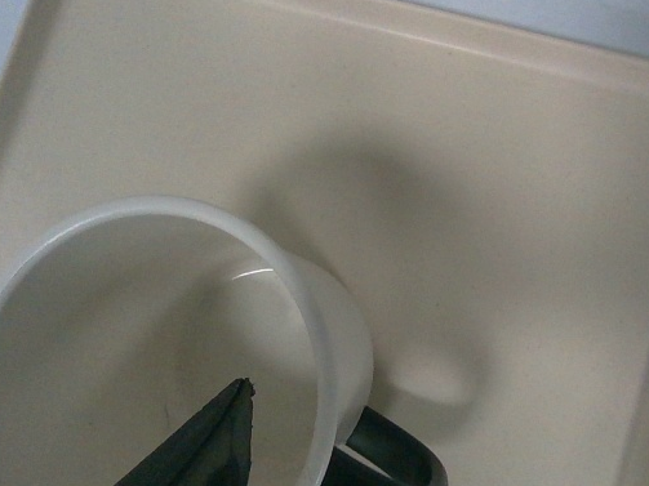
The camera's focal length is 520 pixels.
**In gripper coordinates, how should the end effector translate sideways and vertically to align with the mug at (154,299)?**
left 98 mm; down 34 mm

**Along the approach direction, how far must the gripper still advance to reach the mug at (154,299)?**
around 80 mm

